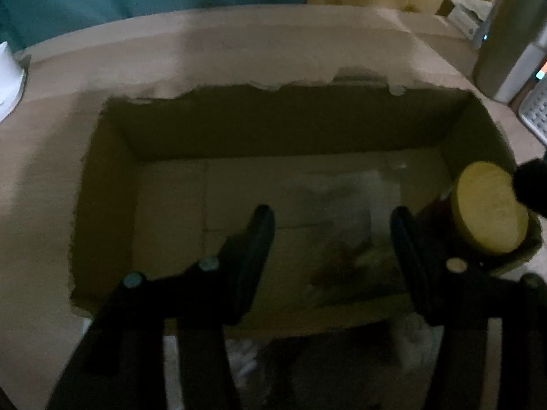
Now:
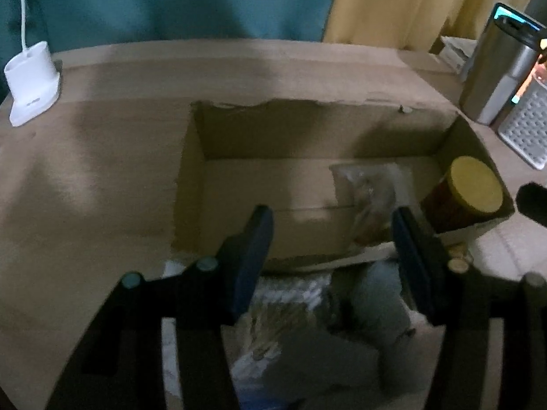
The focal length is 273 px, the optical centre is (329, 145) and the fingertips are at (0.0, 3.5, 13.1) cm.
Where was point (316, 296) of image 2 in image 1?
[249, 360]
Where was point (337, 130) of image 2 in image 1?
[300, 120]
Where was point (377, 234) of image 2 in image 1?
[343, 276]
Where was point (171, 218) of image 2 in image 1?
[69, 252]
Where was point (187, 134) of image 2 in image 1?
[95, 139]
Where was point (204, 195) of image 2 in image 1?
[137, 208]
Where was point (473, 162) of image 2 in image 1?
[488, 171]
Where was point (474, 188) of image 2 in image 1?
[490, 210]
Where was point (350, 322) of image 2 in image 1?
[288, 404]
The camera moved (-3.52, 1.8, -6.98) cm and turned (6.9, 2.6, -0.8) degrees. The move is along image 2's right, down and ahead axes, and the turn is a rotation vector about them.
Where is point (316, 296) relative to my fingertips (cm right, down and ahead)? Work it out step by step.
Same point in image 1: (249, 360)
Lens distortion: too large to triangulate
Depth ≈ 15.4 cm
Right of the camera ≈ -0.9 cm
Down from the camera ≈ 9.6 cm
From the fingertips = (right, down, depth) − fingertips = (-0.9, 9.6, 15.4) − (0.0, 3.5, 13.1) = (-0.9, 6.1, 2.3) cm
Between the fingers? no
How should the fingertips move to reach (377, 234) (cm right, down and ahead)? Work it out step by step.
Same point in image 1: (343, 276)
Lens distortion: noticeable, but triangulation still works here
Corrected for the turn = (343, 276) rotated by (-6.9, -2.6, 0.8) degrees = (329, 319)
Shift in y = 319 − 234 = 85 px
Pixels from centre = 319 − 145 = 174 px
Depth = (focal length × move down − pixels from centre × move ahead) ÷ shift = (273 × 1.8 − 174 × (-6.98)) ÷ 85 = (491.4 − (-1214.52)) ÷ 85 = 1705.92 ÷ 85 = 20.1 cm
Right of the camera ≈ 3.7 cm
Down from the camera ≈ 6.9 cm
From the fingertips = (right, down, depth) − fingertips = (3.7, 6.9, 20.1) − (0.0, 3.5, 13.1) = (3.7, 3.4, 7.0) cm
Between the fingers? no
